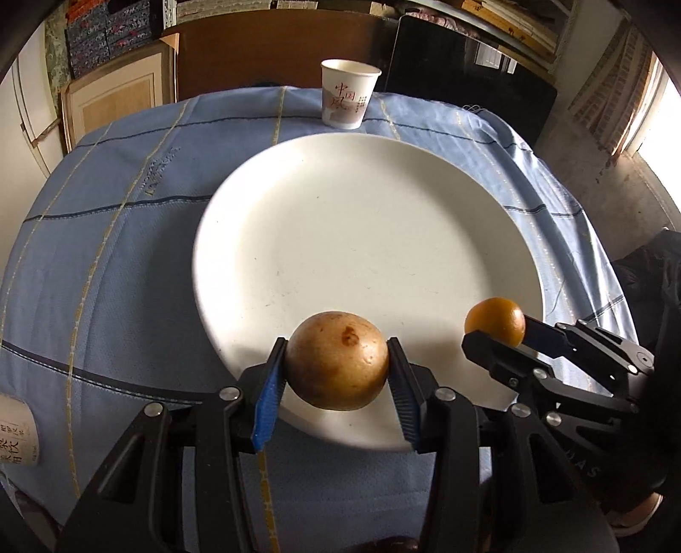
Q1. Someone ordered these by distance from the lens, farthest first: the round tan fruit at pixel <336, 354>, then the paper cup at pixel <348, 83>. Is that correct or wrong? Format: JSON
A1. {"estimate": "wrong"}

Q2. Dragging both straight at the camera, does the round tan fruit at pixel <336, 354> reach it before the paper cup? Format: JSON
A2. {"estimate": "yes"}

